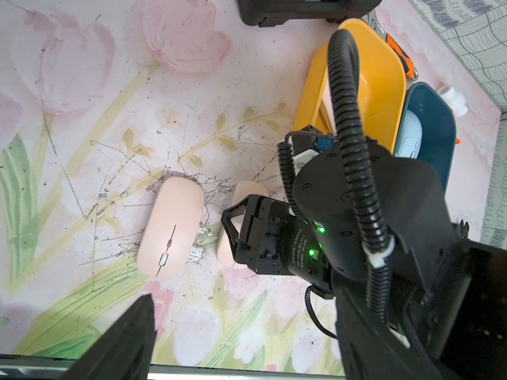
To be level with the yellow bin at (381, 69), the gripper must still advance 14.4 inches.
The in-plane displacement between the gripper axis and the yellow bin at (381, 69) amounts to 8.9 inches to the right and 2.2 inches up.
